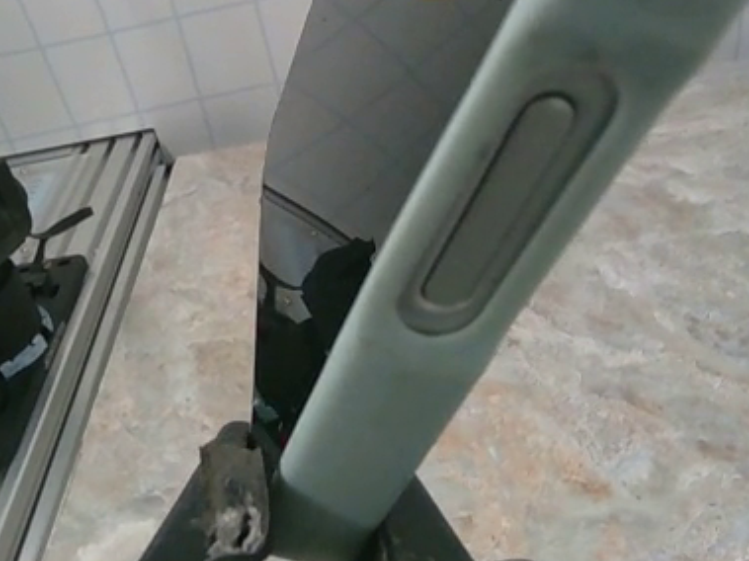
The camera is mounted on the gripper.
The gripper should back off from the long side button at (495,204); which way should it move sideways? left
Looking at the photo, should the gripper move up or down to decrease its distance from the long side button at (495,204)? up
